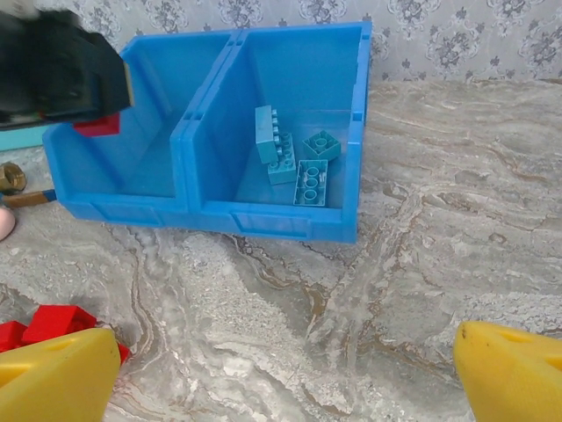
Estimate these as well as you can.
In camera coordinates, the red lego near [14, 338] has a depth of 29.5 cm.
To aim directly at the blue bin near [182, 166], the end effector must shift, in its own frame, down.
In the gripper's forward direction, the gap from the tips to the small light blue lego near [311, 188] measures 26.2 cm.
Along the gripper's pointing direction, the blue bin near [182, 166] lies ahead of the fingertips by 22.2 cm.
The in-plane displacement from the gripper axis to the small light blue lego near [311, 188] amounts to 3.0 cm to the right and 5.8 cm down.
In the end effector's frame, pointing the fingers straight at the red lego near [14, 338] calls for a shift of 23.3 cm to the left and 15.3 cm down.
